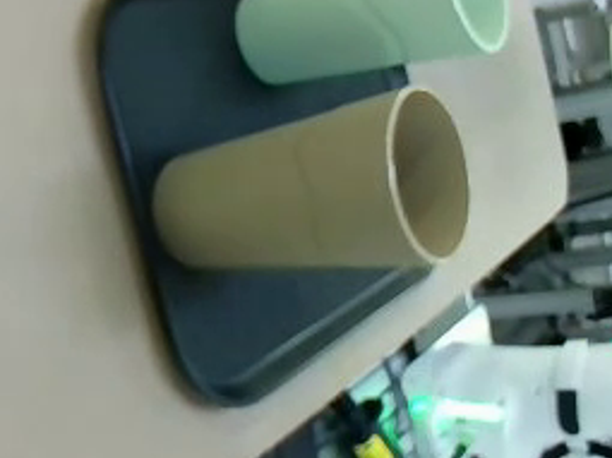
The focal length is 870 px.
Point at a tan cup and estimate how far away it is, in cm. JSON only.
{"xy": [356, 185], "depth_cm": 38.6}
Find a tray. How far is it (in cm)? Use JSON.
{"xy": [181, 89], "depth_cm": 51.6}
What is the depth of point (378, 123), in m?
0.39
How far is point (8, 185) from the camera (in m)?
0.42
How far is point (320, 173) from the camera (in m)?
0.40
